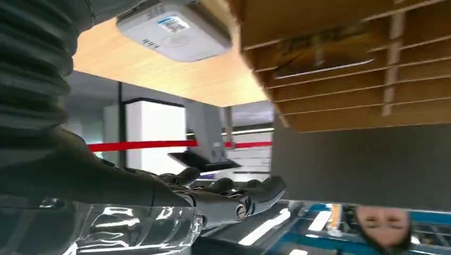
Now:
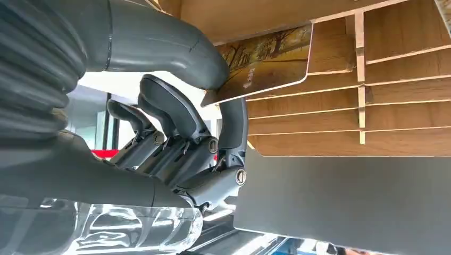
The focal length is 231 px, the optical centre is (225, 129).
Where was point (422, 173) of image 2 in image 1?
[432, 139]
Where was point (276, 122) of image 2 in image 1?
[312, 102]
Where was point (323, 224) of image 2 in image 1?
[347, 189]
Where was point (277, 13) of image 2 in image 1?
[336, 13]
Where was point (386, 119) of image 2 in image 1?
[408, 94]
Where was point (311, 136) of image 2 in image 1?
[340, 112]
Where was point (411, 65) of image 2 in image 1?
[436, 48]
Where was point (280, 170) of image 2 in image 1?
[305, 145]
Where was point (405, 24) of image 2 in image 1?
[434, 17]
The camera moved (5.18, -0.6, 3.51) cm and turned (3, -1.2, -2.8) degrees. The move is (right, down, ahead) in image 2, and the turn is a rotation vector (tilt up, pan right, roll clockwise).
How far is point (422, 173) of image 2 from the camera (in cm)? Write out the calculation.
In image 1: (432, 139)
Lens distortion: small
With the camera's turn undone = (432, 139) rotated by (-3, 1.2, 2.8) degrees = (441, 162)
Disparity in x = 441 − 422 = 19 px
Pixels from centre = 441 − 225 = 216 px
Depth = (focal length × move right − pixels from centre × move ahead) / disparity = (231 × 5.18 − 216 × 3.51) / 19 = (1196.58 − 758.16) / 19 = 438.42 / 19 = 23.1 cm
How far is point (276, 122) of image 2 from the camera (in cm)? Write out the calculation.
In image 1: (312, 102)
Lens distortion: small
With the camera's turn undone = (312, 102) rotated by (-3, 1.2, 2.8) degrees = (318, 118)
Disparity in x = 318 − 276 = 42 px
Pixels from centre = 318 − 225 = 93 px
Depth = (focal length × move right − pixels from centre × move ahead) / disparity = (231 × 5.18 − 93 × 3.51) / 42 = (1196.58 − 326.43) / 42 = 870.15 / 42 = 20.7 cm
